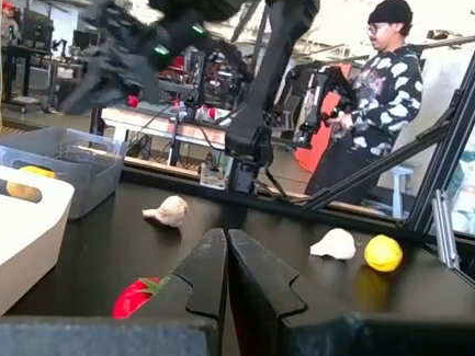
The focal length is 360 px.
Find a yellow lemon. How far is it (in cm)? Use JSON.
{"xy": [383, 253], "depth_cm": 51.1}
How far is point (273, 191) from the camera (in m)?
0.738
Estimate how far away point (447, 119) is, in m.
0.644
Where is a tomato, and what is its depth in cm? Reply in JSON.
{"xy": [134, 293], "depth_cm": 25.5}
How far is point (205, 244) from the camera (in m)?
0.091
